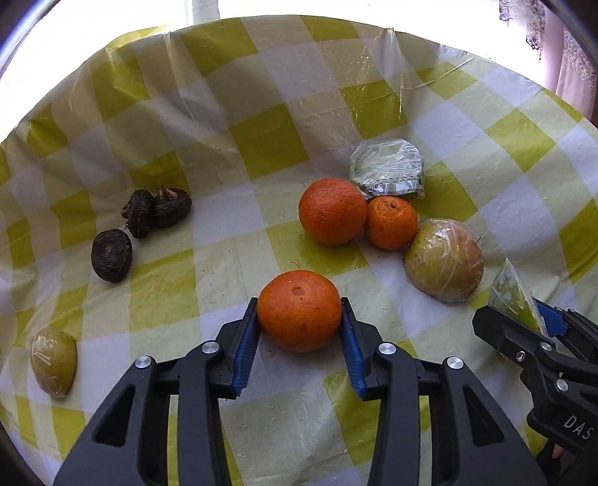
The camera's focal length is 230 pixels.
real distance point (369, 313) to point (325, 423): 67 millimeters
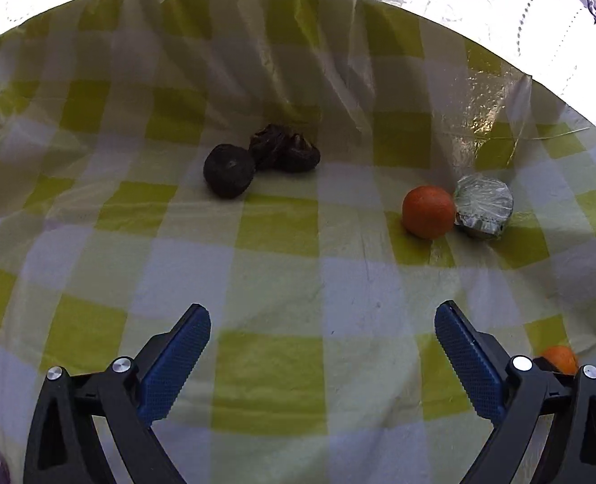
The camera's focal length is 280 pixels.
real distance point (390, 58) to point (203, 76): 174 millimeters
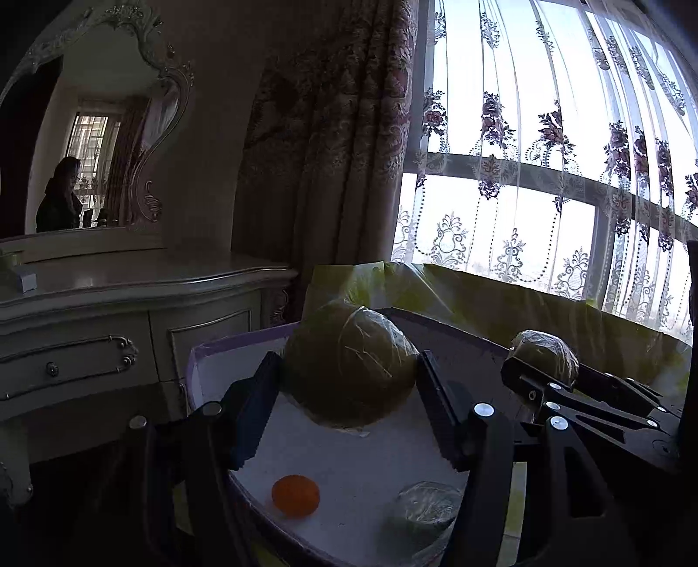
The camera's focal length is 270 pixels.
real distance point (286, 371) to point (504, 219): 700 millimeters
